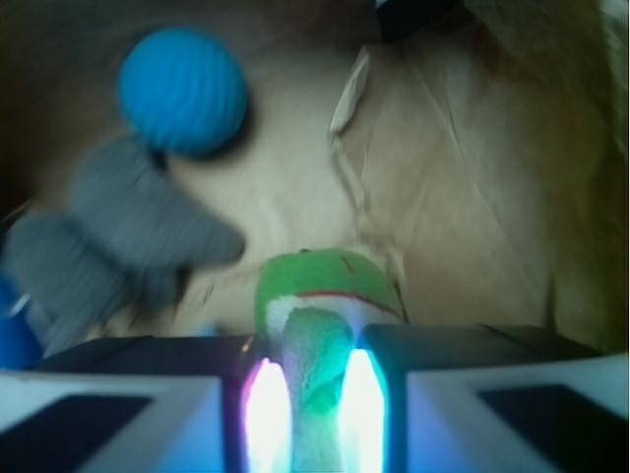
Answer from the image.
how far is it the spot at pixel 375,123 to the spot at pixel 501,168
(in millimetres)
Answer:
53 mm.
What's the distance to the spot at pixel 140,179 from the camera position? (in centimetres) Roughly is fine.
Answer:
10 cm.
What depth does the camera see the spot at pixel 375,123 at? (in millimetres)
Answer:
123 mm.
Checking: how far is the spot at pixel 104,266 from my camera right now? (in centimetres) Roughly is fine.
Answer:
9 cm.
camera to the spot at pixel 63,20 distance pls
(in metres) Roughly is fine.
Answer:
0.09 m.
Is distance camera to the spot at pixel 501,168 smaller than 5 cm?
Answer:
No.
